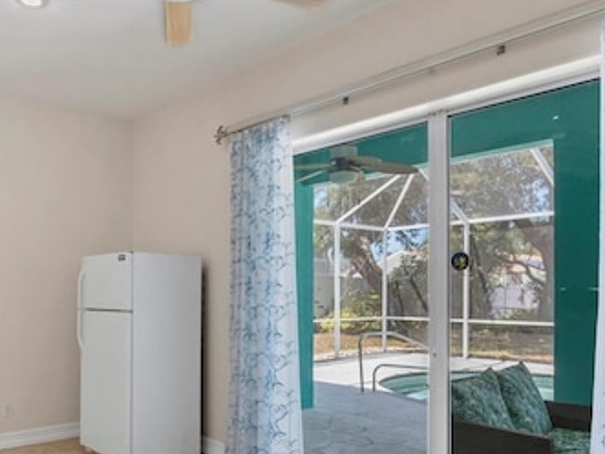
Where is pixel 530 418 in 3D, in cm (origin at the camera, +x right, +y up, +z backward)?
(107, -93, -295)

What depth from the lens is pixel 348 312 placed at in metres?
3.62

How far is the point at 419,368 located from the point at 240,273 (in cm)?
127

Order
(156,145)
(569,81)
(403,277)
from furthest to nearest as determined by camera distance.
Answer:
(156,145) > (403,277) > (569,81)

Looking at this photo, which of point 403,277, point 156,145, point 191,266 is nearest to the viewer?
point 403,277

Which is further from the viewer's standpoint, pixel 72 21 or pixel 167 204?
pixel 167 204

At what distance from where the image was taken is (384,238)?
137 inches

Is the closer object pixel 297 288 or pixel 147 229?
pixel 297 288

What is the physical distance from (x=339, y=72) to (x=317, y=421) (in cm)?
220

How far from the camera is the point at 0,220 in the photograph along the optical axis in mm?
4151

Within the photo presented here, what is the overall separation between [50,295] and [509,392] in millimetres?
3358

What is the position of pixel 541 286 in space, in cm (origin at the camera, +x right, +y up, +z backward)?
(107, -29, -288)

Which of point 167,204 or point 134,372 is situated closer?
point 134,372

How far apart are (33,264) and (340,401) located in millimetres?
2602

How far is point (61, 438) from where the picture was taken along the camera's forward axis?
4.33 meters

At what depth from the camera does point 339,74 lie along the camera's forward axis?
354 centimetres

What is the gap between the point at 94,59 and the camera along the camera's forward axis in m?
3.73

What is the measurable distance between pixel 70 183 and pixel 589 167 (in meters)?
3.64

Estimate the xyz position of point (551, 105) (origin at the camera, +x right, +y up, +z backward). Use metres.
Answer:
(1.09, 0.54, -2.95)

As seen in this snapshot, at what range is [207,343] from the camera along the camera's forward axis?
13.8 ft

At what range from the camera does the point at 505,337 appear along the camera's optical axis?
2.99m

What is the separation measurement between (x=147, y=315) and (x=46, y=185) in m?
1.56

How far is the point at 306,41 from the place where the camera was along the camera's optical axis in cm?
371
